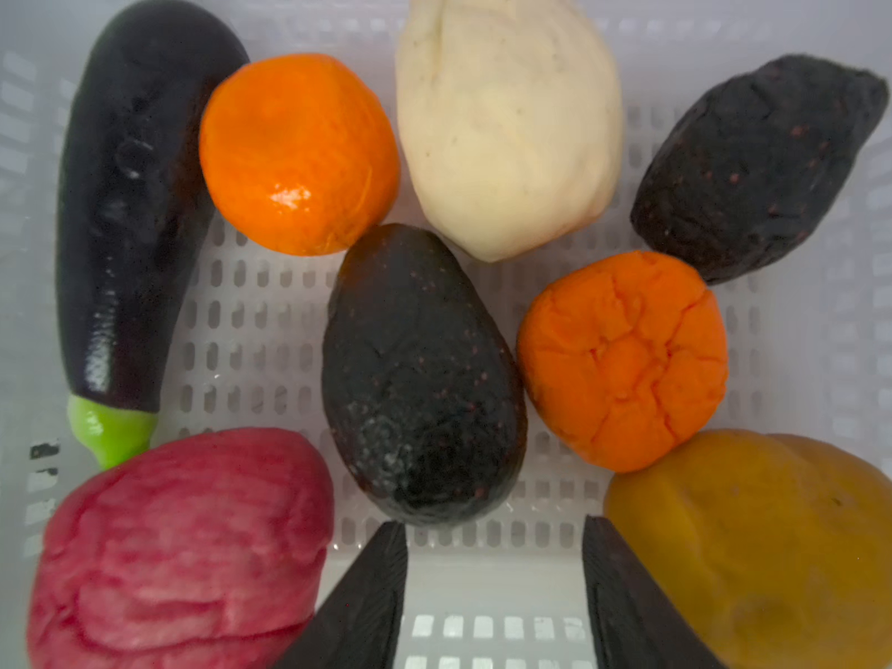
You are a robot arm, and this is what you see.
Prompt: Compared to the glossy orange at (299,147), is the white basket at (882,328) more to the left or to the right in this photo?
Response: right

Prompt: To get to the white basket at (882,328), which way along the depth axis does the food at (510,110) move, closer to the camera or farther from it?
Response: farther

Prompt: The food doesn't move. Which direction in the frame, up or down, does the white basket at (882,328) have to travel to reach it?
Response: up

